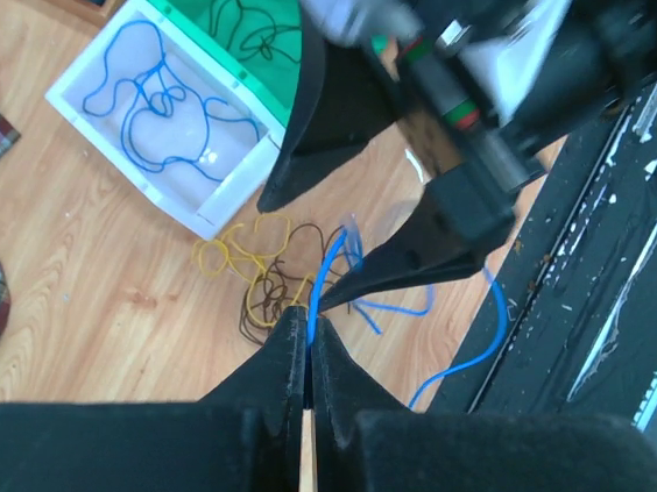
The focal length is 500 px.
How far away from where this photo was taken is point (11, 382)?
48.2 cm

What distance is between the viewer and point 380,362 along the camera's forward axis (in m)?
0.46

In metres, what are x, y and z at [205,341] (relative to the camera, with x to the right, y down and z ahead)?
(-0.117, 0.091, 0.471)

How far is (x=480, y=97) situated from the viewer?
5.75 inches

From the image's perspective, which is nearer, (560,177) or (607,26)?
(607,26)

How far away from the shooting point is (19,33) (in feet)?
1.69

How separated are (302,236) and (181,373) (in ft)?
0.57

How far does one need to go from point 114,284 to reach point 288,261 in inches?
6.82

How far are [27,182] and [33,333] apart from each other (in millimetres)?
154

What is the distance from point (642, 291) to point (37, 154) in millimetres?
587

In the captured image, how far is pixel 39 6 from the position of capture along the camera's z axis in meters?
0.52

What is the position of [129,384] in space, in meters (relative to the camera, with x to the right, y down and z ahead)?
(-0.192, 0.134, 0.473)

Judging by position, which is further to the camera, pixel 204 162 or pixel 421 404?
pixel 204 162

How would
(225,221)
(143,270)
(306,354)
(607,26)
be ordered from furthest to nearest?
(143,270) > (225,221) > (607,26) > (306,354)

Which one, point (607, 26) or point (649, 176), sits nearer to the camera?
point (607, 26)

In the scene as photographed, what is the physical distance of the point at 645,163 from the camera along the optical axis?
0.45m

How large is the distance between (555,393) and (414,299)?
0.15 m

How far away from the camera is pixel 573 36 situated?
16.0 centimetres

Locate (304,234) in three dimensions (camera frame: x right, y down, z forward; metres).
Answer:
(-0.023, -0.011, 0.473)

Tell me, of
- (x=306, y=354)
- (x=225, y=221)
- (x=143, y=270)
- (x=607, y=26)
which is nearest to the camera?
(x=306, y=354)

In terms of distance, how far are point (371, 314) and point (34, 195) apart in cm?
35.8

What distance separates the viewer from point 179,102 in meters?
0.49

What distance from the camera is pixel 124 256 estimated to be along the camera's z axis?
485 mm
